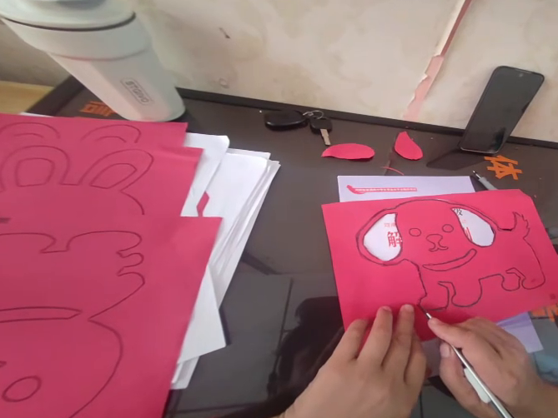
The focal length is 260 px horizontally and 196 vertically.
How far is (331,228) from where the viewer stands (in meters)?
0.307

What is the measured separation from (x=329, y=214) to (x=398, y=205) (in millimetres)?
88

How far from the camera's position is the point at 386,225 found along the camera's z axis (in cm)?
30.0

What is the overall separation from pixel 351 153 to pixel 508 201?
0.815 feet

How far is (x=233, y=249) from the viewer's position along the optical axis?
317 millimetres

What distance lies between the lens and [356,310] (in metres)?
0.257

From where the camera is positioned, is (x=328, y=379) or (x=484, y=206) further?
(x=484, y=206)

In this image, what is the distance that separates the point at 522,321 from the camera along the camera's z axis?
0.692ft

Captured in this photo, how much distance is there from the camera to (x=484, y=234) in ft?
0.882

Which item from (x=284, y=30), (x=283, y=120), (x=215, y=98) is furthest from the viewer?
(x=215, y=98)

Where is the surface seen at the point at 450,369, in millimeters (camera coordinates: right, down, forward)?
(131, 177, 182)

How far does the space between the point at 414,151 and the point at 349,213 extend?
17.8 cm

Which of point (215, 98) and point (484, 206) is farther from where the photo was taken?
point (215, 98)

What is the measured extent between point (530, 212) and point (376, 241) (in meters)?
0.235

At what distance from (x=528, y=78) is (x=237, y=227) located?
0.443 m

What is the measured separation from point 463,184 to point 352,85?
24.9 cm

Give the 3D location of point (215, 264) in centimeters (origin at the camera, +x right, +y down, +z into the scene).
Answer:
(-5.5, 7.2, 31.1)

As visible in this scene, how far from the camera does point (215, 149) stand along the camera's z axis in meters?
0.384

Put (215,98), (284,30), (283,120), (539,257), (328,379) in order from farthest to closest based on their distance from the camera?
1. (215,98)
2. (283,120)
3. (284,30)
4. (539,257)
5. (328,379)

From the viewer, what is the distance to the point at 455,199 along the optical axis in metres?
0.299

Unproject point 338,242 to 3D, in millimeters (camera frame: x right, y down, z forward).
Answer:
(62, 51, 297)

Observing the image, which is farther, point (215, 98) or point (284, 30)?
point (215, 98)

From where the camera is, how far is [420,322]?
236 millimetres
